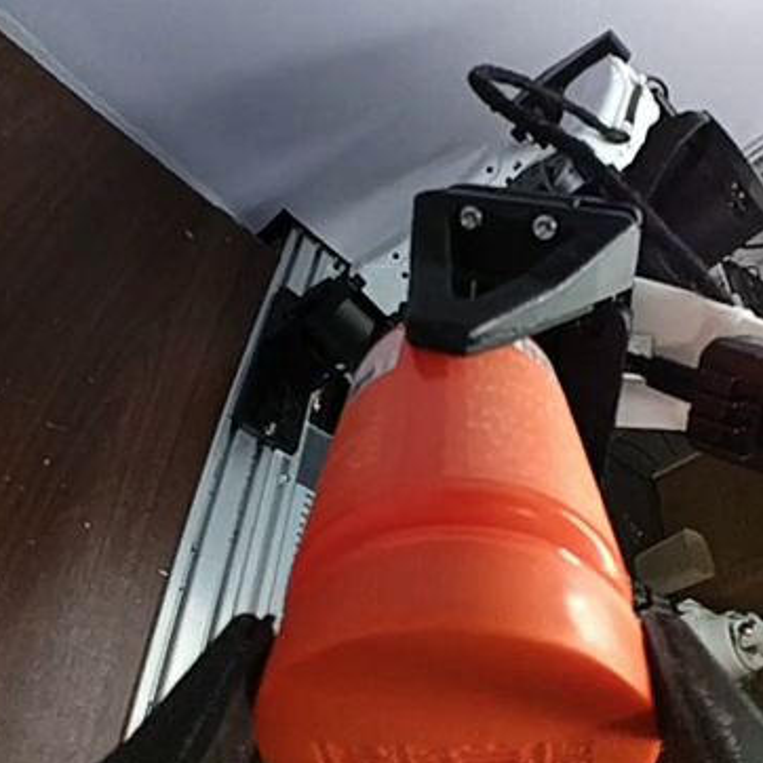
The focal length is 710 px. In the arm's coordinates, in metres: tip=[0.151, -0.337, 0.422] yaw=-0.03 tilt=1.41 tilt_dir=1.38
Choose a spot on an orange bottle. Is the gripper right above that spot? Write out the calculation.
Orange bottle: at (462, 635)
Spot straight below the gripper: (455, 657)
Error right in the picture ≈ -0.020 m
Error up in the picture ≈ -0.010 m, after correcting for the viewing angle (in raw pixels, the point is above the landing spot)
Picture right, in the arm's axes = (cos(yaw), sin(yaw)) = (cos(-0.03), sin(-0.03)) = (1.000, -0.030)
Picture up, in the arm's axes = (-sin(yaw), cos(yaw)) = (0.030, 1.000)
Move = error right * picture right + error up * picture up = -0.020 * (1.000, -0.030) + (-0.010) * (0.030, 1.000) = (-0.020, -0.009) m
Target = tip + move = (0.151, -0.337) + (-0.020, -0.009) = (0.131, -0.346) m
Length of the move = sqrt((-0.020)^2 + (-0.009)^2) = 0.022 m
Lined up (within 0.02 m)? 0.022 >= 0.02, so no
